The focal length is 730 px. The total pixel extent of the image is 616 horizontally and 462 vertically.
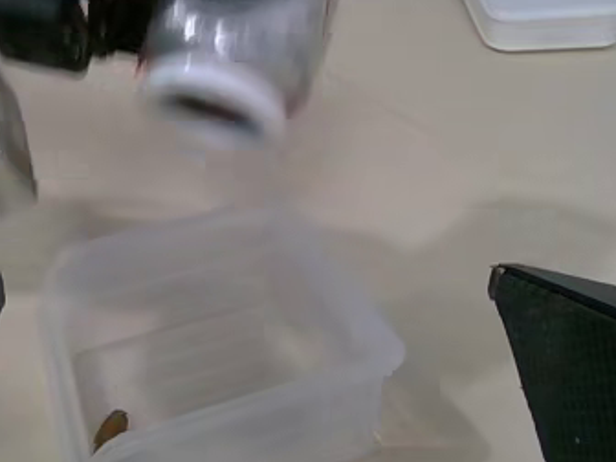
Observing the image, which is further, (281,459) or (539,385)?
(281,459)

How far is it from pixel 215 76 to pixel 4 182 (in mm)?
66

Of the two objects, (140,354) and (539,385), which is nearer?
(539,385)

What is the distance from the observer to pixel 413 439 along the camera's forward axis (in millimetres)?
251

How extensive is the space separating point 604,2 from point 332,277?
14.25 inches

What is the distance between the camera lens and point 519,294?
100 mm

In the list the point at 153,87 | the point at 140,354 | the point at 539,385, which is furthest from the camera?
the point at 140,354

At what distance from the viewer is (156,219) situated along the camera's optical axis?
0.357 metres

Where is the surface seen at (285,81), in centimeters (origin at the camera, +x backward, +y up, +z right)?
(-20.3, 4.2, -0.7)

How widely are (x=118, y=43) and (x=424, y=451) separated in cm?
16.8

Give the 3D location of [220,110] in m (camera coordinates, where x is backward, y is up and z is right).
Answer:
(-0.205, 0.035, -0.025)

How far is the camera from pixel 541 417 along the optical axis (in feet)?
0.311

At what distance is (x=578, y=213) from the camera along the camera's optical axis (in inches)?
14.36

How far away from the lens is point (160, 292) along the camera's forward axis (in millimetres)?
305

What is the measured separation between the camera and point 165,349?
0.282m

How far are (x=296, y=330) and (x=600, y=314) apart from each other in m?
0.213

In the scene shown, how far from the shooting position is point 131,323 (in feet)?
0.961

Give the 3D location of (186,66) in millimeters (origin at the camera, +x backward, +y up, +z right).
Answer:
(-192, 44, -33)

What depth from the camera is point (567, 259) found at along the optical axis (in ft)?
1.097

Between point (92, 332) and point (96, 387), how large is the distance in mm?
30

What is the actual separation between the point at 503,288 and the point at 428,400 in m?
0.170

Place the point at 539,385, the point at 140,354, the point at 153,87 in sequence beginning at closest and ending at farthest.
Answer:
1. the point at 539,385
2. the point at 153,87
3. the point at 140,354
